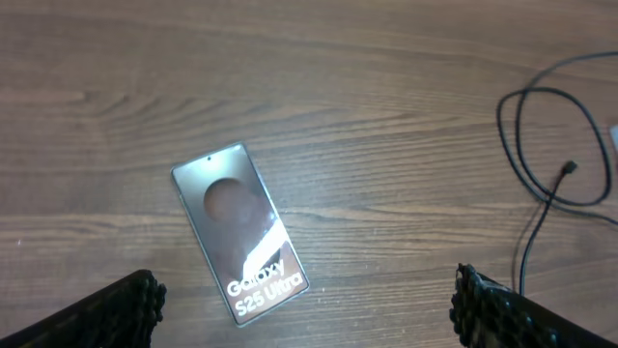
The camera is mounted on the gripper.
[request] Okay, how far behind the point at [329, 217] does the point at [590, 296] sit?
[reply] roughly 0.062 meters
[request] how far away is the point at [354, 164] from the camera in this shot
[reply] roughly 0.366 meters
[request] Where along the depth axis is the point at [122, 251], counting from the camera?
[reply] roughly 0.285 meters
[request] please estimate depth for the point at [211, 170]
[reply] roughly 0.314 meters
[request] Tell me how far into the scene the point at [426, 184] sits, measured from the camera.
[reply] roughly 0.384 meters
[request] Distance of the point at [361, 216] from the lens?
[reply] roughly 0.352 meters
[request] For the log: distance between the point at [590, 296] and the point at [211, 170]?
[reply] roughly 0.498 meters
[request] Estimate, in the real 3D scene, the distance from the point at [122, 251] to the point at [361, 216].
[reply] roughly 0.241 meters
